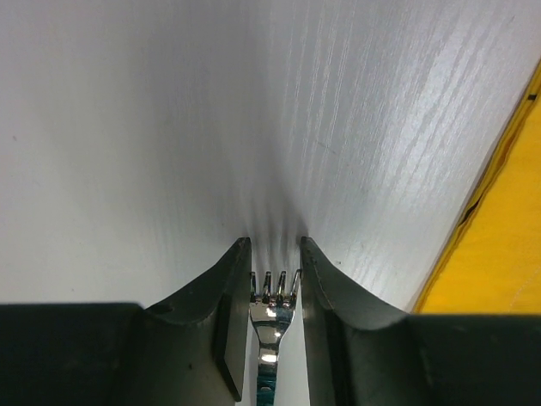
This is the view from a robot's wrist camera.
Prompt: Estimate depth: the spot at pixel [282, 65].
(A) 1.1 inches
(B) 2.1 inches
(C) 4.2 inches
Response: (C)

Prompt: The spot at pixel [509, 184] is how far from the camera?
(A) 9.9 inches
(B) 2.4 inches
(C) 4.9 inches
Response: (C)

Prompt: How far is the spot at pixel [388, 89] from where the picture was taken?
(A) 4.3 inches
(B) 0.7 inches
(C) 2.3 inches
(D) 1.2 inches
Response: (A)

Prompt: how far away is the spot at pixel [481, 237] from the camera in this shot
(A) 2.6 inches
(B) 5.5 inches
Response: (B)

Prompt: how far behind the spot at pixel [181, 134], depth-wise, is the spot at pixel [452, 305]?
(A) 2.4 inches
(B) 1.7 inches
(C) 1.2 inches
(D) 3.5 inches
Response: (B)

